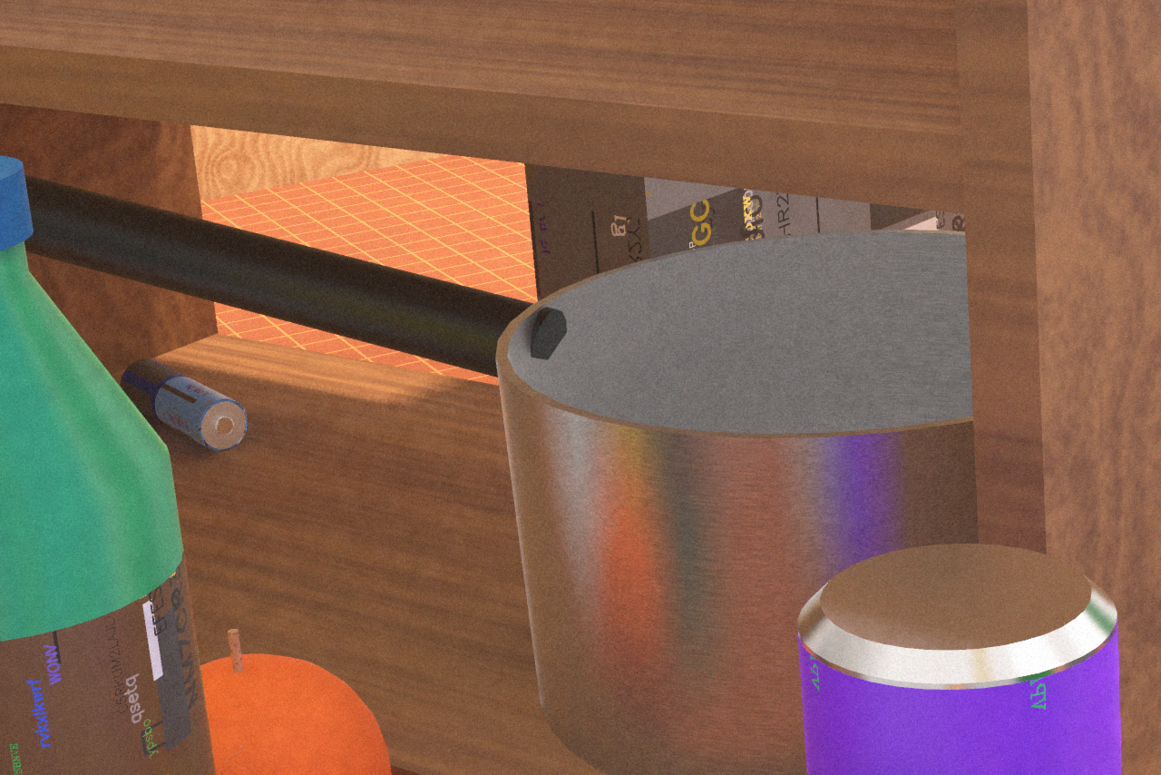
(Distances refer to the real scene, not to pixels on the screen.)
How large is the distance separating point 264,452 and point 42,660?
40.8 cm

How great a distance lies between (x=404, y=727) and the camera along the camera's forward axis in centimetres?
70.1

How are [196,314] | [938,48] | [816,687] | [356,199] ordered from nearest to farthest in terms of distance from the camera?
[816,687] → [938,48] → [196,314] → [356,199]

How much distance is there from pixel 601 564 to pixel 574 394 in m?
0.102

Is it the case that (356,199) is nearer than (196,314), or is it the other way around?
(196,314)

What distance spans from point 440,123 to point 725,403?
191mm

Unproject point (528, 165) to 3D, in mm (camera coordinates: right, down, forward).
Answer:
(-18, -77, 949)

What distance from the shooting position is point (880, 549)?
611 millimetres

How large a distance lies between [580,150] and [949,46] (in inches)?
3.34

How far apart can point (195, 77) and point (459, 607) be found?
0.631ft

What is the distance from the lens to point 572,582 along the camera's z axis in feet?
2.142

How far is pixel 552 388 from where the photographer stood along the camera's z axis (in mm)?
725

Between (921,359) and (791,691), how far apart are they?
166 mm

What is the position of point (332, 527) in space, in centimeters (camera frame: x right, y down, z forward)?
(-7.7, 4.3, 84.3)

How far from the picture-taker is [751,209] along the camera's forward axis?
0.953 m

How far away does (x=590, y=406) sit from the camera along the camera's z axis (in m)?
0.741

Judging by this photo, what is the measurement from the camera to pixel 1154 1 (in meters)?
0.533

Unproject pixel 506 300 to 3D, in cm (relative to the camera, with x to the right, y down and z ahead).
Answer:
(-2.0, -2.3, 72.1)

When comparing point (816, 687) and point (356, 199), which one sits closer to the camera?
point (816, 687)

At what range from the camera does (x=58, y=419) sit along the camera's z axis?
1.672ft

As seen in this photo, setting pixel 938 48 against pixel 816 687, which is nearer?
pixel 816 687

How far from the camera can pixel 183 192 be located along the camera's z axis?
1031mm

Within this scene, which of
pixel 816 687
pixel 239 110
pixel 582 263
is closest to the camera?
pixel 816 687
